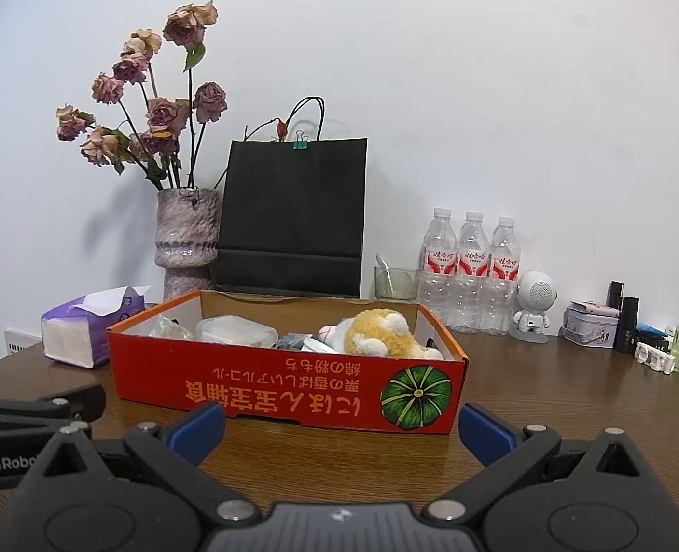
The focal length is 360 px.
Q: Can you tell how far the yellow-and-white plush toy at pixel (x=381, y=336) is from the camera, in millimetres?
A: Roughly 308 mm from the viewpoint.
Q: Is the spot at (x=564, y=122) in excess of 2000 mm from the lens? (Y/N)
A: N.
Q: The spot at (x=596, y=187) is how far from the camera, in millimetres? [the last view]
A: The camera is 627 mm from the spot at (x=596, y=187).
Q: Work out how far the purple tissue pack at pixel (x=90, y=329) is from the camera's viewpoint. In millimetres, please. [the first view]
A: Estimated at 349 mm.
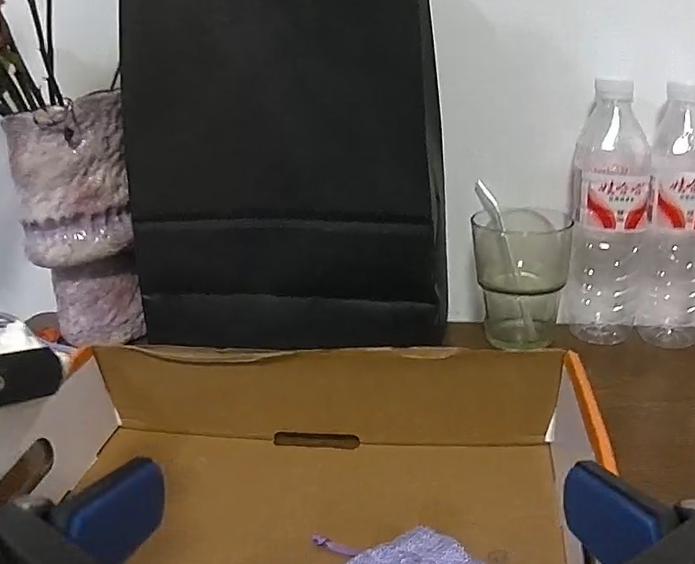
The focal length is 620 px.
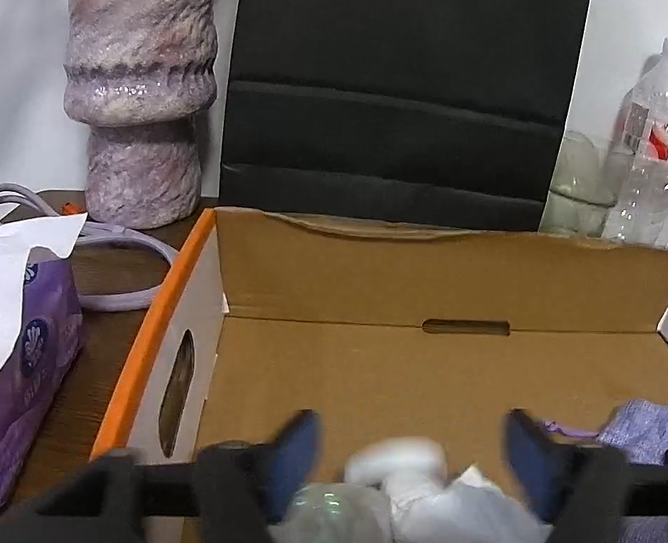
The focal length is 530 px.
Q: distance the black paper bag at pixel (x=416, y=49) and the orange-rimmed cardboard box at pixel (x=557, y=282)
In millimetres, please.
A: Roughly 194 mm in a straight line.
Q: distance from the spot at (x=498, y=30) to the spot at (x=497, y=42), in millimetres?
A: 9 mm
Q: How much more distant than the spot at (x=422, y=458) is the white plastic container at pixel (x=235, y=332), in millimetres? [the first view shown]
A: By about 139 mm.
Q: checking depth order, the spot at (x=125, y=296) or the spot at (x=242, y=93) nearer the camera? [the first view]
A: The nearer one is the spot at (x=125, y=296).
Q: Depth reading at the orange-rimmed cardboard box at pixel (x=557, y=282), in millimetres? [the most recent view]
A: Looks like 321 mm.
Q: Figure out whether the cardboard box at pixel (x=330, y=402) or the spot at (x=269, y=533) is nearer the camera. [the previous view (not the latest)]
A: The spot at (x=269, y=533) is closer to the camera.
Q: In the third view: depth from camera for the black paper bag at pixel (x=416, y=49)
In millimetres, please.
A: That's 357 mm.
